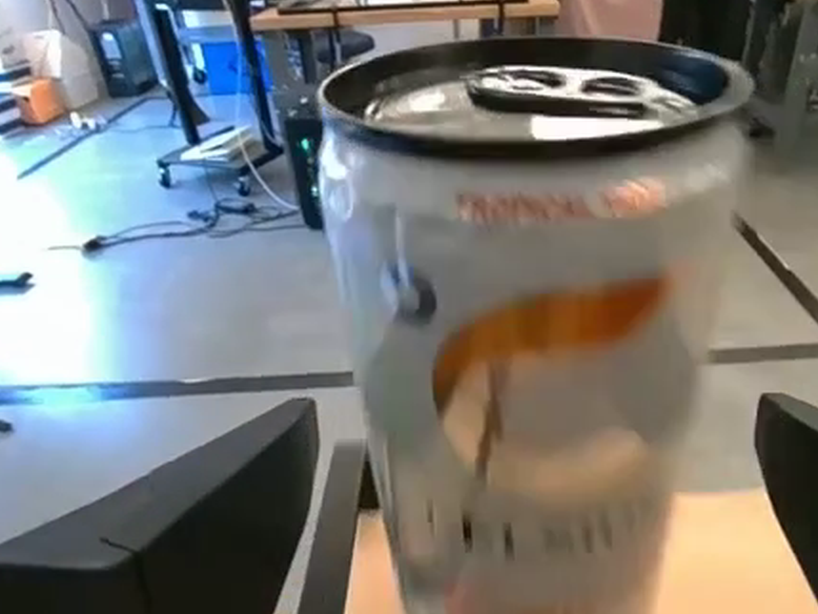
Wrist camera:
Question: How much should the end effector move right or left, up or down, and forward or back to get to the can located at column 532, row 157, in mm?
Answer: 2 mm left, then 47 mm up, then 0 mm back

